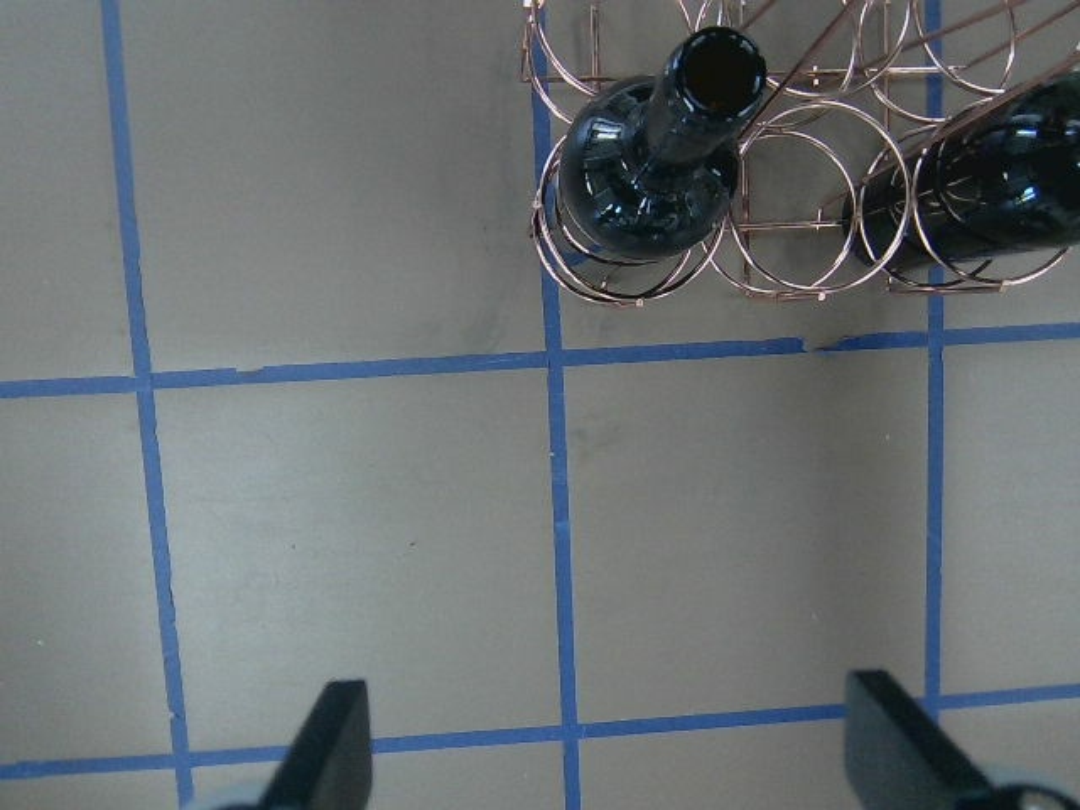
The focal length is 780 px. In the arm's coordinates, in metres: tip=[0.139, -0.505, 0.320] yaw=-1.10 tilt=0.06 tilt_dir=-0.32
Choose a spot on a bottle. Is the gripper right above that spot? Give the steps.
Bottle: pixel (650, 161)
Where the gripper would land: (544, 472)
Error right in the picture ≈ 0.032 m
Error up in the picture ≈ 0.138 m
Picture right, in the arm's axes = (cos(yaw), sin(yaw)) = (cos(-1.10), sin(-1.10)) = (0.454, -0.891)
Picture up, in the arm's axes = (-sin(yaw), cos(yaw)) = (0.891, 0.454)
Move = error right · picture right + error up · picture up = 0.032 · (0.454, -0.891) + 0.138 · (0.891, 0.454) = (0.137, 0.034) m
New position = tip + move = (0.139, -0.505) + (0.137, 0.034) = (0.276, -0.471) m
Length of the move = √(0.137² + 0.034²) = 0.141 m
Lined up (within 0.02 m)? 0.141 ≥ 0.02, so no
